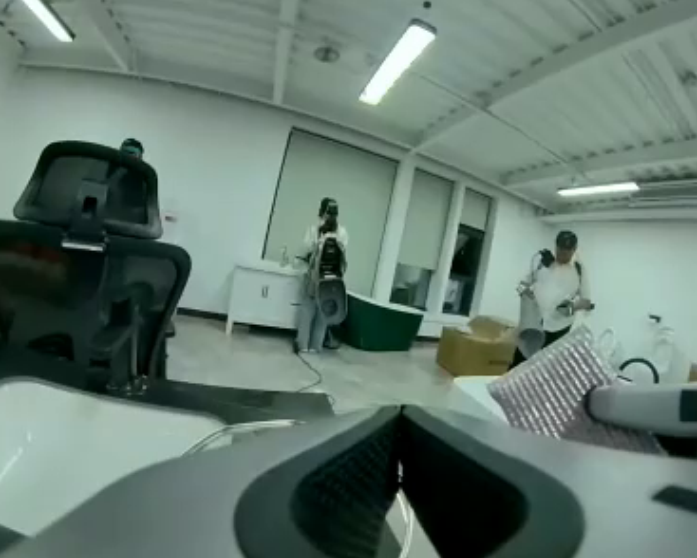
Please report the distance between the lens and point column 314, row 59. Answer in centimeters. 247.9 centimeters
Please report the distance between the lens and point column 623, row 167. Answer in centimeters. 228.3 centimeters
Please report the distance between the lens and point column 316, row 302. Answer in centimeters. 293.9 centimeters
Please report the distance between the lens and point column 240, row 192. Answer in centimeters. 342.0 centimeters
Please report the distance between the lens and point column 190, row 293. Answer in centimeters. 333.2 centimeters
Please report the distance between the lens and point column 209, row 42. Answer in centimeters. 238.1 centimeters
